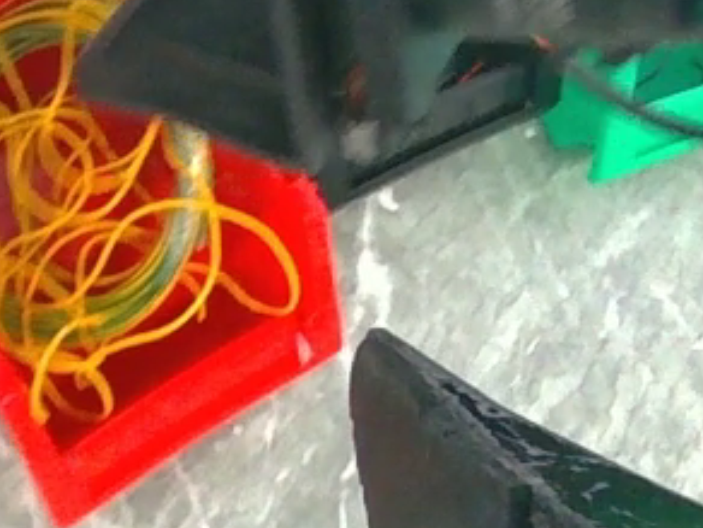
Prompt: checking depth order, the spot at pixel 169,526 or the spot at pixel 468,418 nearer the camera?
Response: The spot at pixel 468,418

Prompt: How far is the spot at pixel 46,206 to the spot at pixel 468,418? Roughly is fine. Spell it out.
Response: Twenty-six centimetres

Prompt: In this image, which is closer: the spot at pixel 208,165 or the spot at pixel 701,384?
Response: The spot at pixel 208,165

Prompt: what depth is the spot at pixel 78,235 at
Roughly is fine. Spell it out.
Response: Thirty-five centimetres

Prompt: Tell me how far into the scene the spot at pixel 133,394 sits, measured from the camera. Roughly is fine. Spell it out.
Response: Thirty-seven centimetres

